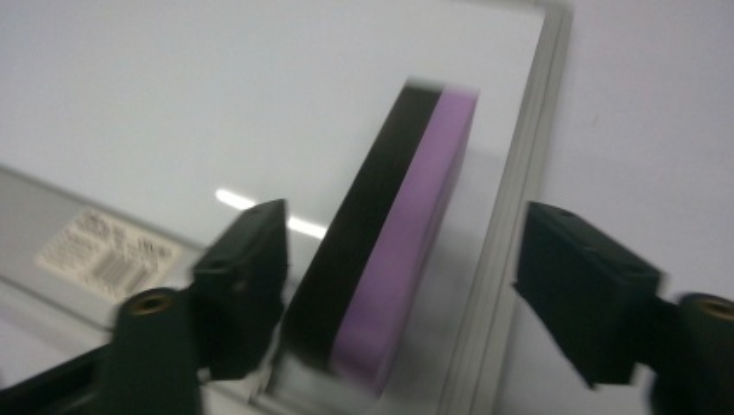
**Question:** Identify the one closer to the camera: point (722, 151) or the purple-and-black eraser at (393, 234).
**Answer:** purple-and-black eraser at (393, 234)

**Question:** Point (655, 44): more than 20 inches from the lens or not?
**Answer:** no

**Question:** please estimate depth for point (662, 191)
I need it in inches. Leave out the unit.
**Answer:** 7.2

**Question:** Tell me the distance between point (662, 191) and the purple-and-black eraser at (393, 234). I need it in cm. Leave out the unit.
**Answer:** 15.6

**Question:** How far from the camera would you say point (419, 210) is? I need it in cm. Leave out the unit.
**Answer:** 11.6

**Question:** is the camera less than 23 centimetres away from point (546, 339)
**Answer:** yes

